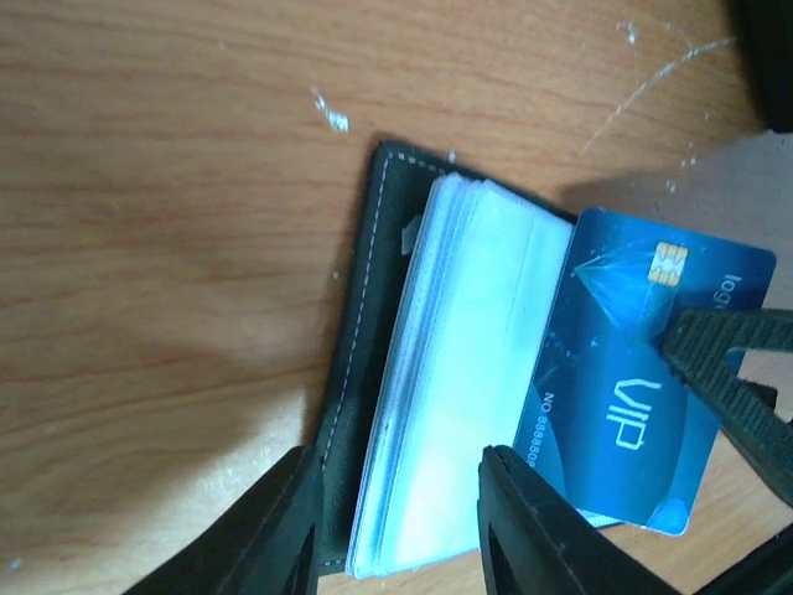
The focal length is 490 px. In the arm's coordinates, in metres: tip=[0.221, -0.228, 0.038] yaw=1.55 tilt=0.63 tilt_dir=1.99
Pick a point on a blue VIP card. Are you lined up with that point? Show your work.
Blue VIP card: pixel (612, 430)
Where the gripper would land if lowered straight down: (343, 431)
Error right in the picture ~ 0.072 m
Error up in the picture ~ -0.011 m
Picture right, in the arm's axes = (cos(yaw), sin(yaw)) = (cos(1.55), sin(1.55)) = (0.021, 1.000)
Picture up, in the arm's axes = (-sin(yaw), cos(yaw)) = (-1.000, 0.021)
Move = error right * picture right + error up * picture up = 0.072 * (0.021, 1.000) + (-0.011) * (-1.000, 0.021) = (0.013, 0.072) m
New position = tip + move = (0.221, -0.228) + (0.013, 0.072) = (0.234, -0.156) m
Length of the move = sqrt(0.013**2 + 0.072**2) = 0.073 m
Lined up (within 0.02 m)? 0.073 >= 0.02, so no
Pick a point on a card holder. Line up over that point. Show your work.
Card holder: pixel (403, 170)
Where the gripper would land if lowered straight down: (343, 431)
Error right in the picture ~ 0.017 m
Error up in the picture ~ 0.060 m
Picture right, in the arm's axes = (cos(yaw), sin(yaw)) = (cos(1.55), sin(1.55)) = (0.021, 1.000)
Picture up, in the arm's axes = (-sin(yaw), cos(yaw)) = (-1.000, 0.021)
Move = error right * picture right + error up * picture up = 0.017 * (0.021, 1.000) + 0.060 * (-1.000, 0.021) = (-0.060, 0.018) m
New position = tip + move = (0.221, -0.228) + (-0.060, 0.018) = (0.161, -0.210) m
Length of the move = sqrt((-0.060)**2 + 0.018**2) = 0.063 m
Lined up before moving (within 0.02 m)? 0.063 >= 0.02, so no
